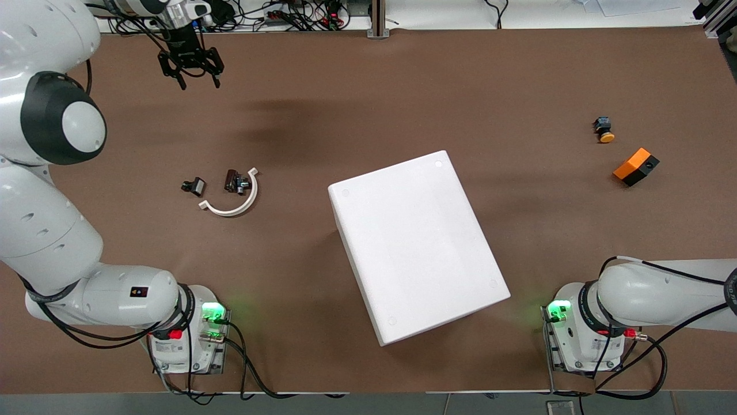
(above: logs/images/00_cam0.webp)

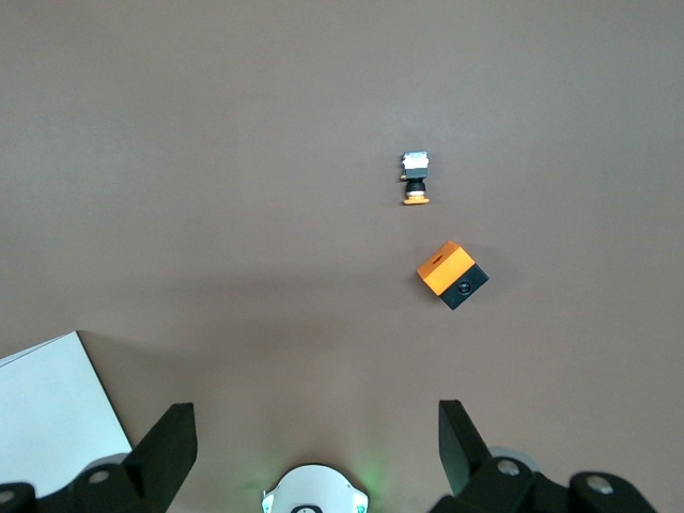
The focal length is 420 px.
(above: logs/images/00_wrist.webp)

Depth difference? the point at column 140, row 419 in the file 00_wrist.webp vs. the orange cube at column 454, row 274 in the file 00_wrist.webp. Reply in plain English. The offset in depth of the point at column 140, row 419 in the file 00_wrist.webp relative to the orange cube at column 454, row 274 in the file 00_wrist.webp is 5.3 inches.
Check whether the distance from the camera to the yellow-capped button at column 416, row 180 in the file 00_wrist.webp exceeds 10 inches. Yes
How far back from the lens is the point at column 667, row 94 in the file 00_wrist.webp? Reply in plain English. Along the camera's viewing axis, the point at column 667, row 94 in the file 00_wrist.webp is 24.1 inches out.
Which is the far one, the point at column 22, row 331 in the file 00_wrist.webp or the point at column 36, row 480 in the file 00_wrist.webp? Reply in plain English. Of the point at column 22, row 331 in the file 00_wrist.webp and the point at column 36, row 480 in the file 00_wrist.webp, the more remote from the camera is the point at column 22, row 331 in the file 00_wrist.webp.
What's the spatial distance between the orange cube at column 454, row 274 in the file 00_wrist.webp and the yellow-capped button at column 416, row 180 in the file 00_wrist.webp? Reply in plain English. The distance separating the orange cube at column 454, row 274 in the file 00_wrist.webp and the yellow-capped button at column 416, row 180 in the file 00_wrist.webp is roughly 6.0 inches.
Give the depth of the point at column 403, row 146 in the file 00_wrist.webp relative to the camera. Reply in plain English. The point at column 403, row 146 in the file 00_wrist.webp has a depth from the camera of 25.2 inches.
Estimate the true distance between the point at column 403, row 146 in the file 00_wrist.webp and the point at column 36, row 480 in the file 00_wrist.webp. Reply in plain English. Measured point to point, the point at column 403, row 146 in the file 00_wrist.webp and the point at column 36, row 480 in the file 00_wrist.webp are 27.0 inches apart.
